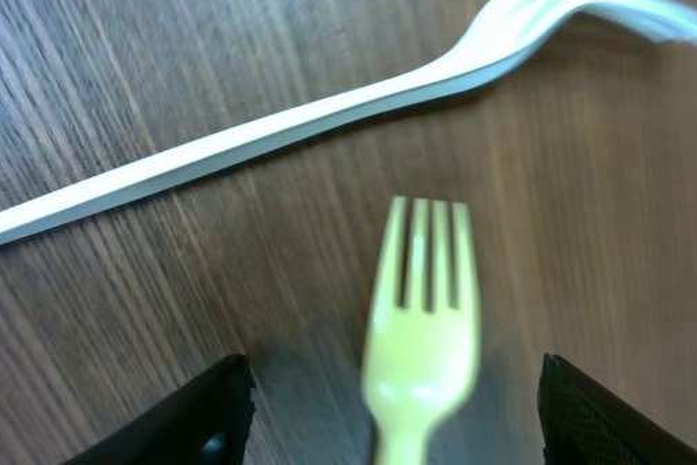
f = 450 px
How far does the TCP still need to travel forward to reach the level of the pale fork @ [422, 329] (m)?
0.011

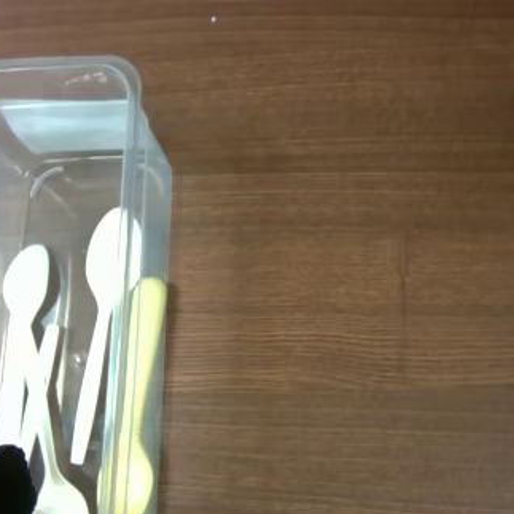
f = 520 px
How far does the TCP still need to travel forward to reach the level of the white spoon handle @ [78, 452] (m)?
0.185

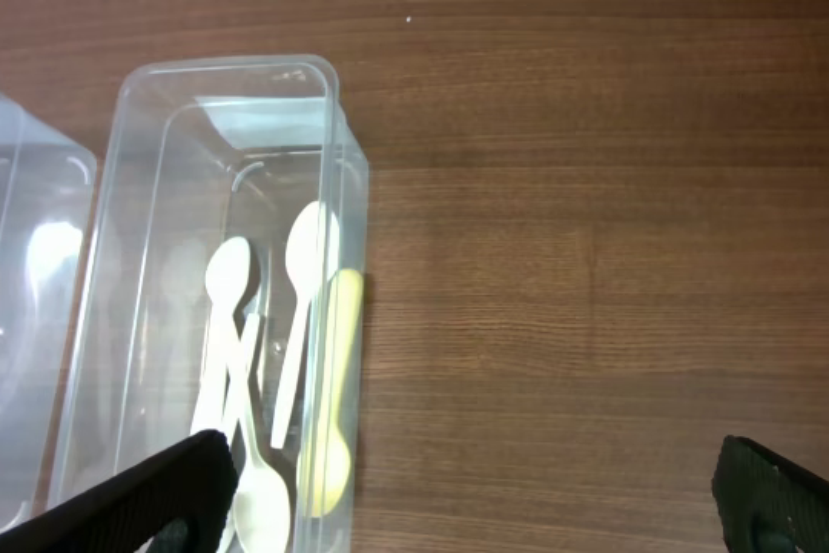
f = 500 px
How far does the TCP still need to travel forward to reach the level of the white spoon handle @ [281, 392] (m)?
0.203

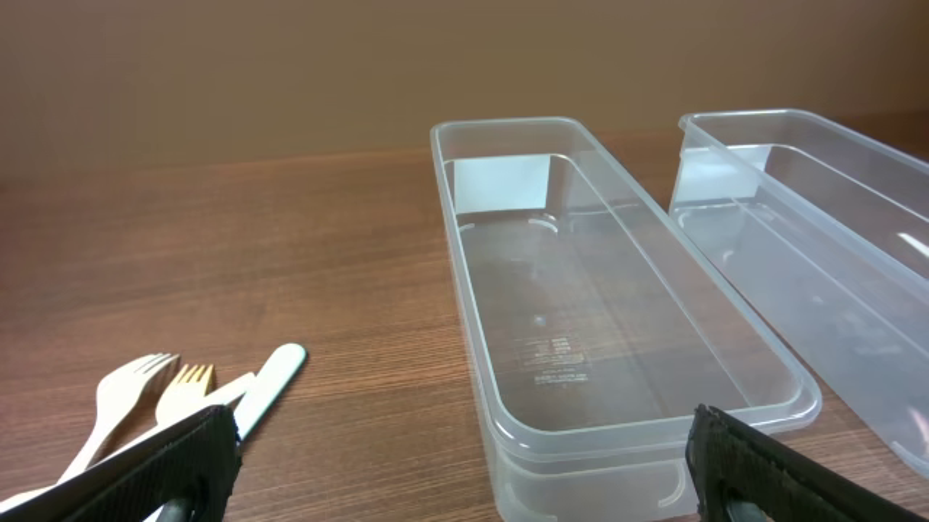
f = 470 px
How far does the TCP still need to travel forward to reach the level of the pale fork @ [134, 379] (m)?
0.158

